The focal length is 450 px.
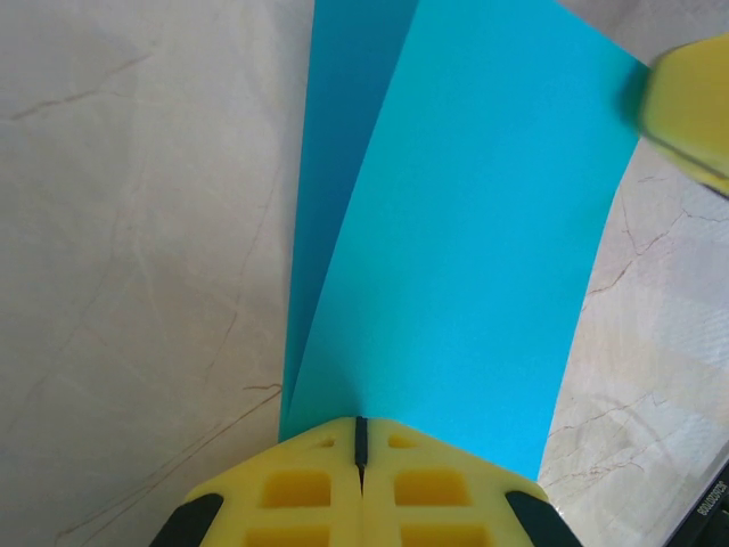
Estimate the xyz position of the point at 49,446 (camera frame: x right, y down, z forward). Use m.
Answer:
(-0.041, 0.023, 0.059)

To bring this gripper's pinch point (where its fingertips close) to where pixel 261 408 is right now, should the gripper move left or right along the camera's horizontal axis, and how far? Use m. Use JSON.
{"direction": "left", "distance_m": 0.018}

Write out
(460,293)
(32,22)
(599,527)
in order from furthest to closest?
(599,527) > (460,293) > (32,22)

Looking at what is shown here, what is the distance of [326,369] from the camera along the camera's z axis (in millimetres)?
83

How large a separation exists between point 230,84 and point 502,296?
77 millimetres

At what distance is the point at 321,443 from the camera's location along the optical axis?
0.08 metres

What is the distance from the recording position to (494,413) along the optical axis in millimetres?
121

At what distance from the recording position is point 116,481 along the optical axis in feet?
0.22

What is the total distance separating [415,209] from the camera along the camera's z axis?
84 millimetres

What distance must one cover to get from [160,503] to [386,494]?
0.123 ft

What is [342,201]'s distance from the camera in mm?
75

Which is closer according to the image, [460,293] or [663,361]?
[460,293]

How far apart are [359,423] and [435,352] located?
24 millimetres

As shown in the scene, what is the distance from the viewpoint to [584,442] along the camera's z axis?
0.17m

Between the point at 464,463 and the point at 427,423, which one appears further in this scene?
the point at 427,423

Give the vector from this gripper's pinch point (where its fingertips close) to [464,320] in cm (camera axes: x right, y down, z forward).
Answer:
(2.3, -2.5, 0.9)

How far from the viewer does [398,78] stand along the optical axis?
75 millimetres

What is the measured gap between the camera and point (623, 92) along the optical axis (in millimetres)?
112

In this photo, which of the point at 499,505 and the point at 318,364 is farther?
the point at 318,364

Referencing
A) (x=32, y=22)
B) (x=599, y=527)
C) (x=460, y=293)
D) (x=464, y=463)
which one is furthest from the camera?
(x=599, y=527)

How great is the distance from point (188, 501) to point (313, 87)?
0.204 ft

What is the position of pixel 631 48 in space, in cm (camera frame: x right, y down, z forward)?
(7.2, -6.0, 11.7)

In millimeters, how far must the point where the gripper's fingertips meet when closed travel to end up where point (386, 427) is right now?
12

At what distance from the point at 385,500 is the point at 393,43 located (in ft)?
0.23

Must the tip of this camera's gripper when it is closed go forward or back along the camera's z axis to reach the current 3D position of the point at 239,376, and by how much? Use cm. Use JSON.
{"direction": "back", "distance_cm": 1.9}

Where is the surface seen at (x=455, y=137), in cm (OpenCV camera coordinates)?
(1.8, -2.6, 8.5)

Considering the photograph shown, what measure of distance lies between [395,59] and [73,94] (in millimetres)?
47
